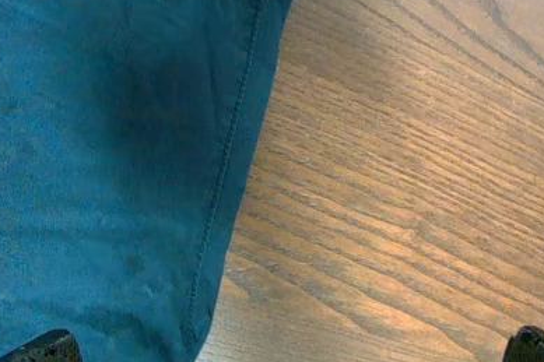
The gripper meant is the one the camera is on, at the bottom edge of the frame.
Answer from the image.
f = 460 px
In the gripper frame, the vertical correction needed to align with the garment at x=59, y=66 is 36 mm up.
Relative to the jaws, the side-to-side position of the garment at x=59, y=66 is 99 mm to the left.
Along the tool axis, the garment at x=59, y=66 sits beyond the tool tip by 123 mm.
